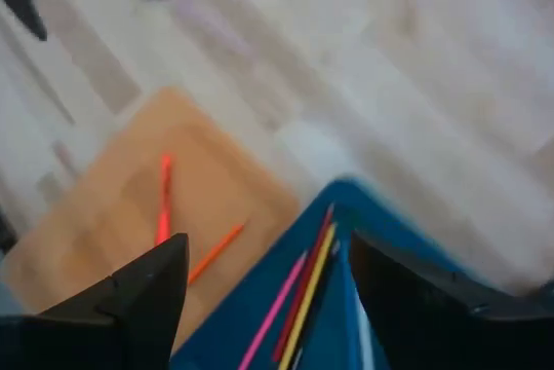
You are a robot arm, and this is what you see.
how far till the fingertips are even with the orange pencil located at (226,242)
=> 221 millimeters or so.
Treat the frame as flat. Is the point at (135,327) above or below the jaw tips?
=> The point at (135,327) appears below the jaw tips in the frame.
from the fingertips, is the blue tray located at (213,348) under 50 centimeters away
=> yep
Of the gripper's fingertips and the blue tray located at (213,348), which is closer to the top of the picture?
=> The gripper's fingertips are nearer the top of the picture than the blue tray located at (213,348).
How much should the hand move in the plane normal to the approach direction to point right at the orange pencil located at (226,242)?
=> The alignment correction needed for the orange pencil located at (226,242) in the gripper frame is 21 millimeters to the left and 126 millimeters down.
